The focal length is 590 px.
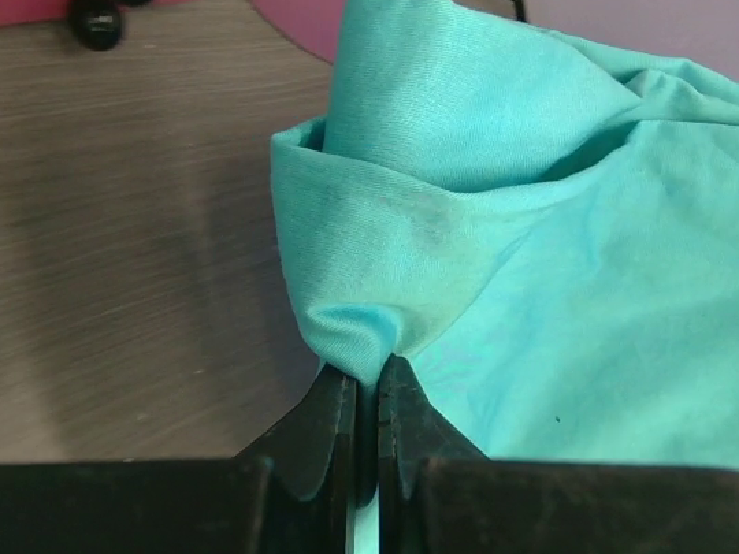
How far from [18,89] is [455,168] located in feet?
1.001

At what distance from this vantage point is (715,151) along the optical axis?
183 millimetres

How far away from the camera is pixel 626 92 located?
0.535ft

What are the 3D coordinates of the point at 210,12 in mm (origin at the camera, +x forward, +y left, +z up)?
(406, 108, 179)

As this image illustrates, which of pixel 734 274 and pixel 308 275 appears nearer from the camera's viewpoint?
pixel 308 275

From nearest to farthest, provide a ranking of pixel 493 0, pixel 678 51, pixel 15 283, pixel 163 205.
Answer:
pixel 15 283
pixel 163 205
pixel 678 51
pixel 493 0

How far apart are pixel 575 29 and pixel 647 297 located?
514 mm

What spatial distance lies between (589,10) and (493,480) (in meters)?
0.672

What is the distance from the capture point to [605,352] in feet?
0.650

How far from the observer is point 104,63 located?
1.185 feet

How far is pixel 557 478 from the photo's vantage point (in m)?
0.033

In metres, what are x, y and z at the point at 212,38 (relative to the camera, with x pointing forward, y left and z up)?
(0.407, 0.106, 0.162)

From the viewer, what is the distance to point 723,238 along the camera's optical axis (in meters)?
0.192

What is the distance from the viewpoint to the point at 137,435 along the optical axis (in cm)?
36.2

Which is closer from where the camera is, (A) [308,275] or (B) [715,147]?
(A) [308,275]

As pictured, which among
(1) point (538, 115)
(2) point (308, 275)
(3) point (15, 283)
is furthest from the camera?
(3) point (15, 283)

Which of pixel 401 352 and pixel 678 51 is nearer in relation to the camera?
pixel 401 352

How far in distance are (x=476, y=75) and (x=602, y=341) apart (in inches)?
4.45

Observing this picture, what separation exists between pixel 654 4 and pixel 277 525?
0.645 metres

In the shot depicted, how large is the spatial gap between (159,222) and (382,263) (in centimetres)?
29.7

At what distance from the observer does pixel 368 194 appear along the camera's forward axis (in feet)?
0.369

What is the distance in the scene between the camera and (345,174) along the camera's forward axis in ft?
0.369

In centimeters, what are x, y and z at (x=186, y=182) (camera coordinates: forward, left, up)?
(39.1, 12.0, 6.2)
